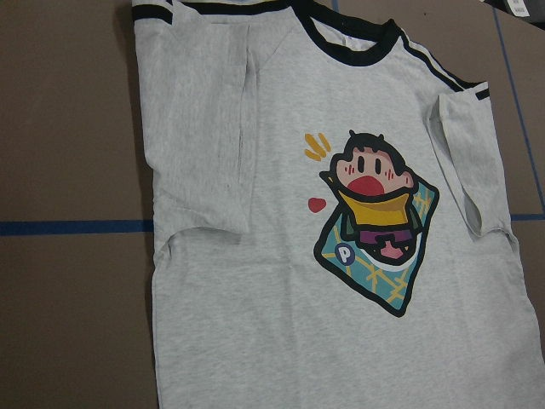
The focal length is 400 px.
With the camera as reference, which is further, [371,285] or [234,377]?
[371,285]

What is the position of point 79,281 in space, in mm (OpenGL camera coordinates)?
(-141, -54, -288)

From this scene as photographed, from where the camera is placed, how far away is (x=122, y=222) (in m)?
0.313

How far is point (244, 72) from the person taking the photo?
1.319 feet

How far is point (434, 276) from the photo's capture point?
47.7cm

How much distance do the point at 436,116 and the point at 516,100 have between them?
25.8 cm

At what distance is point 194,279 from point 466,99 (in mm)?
455

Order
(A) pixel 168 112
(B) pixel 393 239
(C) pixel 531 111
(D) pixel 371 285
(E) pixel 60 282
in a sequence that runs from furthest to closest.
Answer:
(C) pixel 531 111 > (B) pixel 393 239 > (D) pixel 371 285 > (A) pixel 168 112 > (E) pixel 60 282

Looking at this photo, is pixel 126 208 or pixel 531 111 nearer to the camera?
pixel 126 208

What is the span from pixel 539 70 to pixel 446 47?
29.0 cm

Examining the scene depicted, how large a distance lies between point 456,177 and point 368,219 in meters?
0.181

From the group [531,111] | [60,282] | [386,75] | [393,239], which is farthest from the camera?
[531,111]

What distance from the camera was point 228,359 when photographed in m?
0.328

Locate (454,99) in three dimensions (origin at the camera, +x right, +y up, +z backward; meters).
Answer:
(0.249, 0.148, -0.544)

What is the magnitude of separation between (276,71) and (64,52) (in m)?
0.204

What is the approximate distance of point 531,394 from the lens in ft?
1.703

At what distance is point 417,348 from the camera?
437 mm

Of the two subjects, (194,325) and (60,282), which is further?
(194,325)

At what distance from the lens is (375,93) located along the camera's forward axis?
0.503m

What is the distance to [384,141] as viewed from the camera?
1.607ft

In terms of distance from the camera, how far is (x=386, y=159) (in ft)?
1.586

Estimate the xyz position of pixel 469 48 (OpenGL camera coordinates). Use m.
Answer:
(0.323, 0.261, -0.649)

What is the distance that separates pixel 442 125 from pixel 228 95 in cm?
30.7
